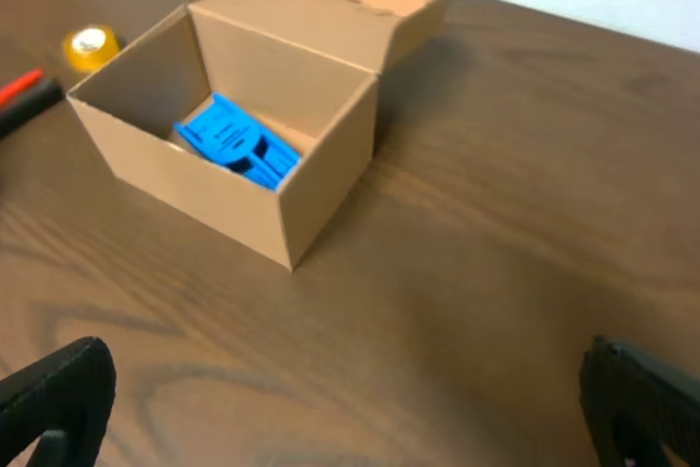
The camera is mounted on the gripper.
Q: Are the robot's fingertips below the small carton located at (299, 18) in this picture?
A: Yes.
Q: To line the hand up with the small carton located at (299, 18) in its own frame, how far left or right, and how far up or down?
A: 1.6 inches to the left, then 1.6 inches up.
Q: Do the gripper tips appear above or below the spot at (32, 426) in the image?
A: Above.
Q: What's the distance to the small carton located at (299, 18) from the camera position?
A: Approx. 16.8 inches.
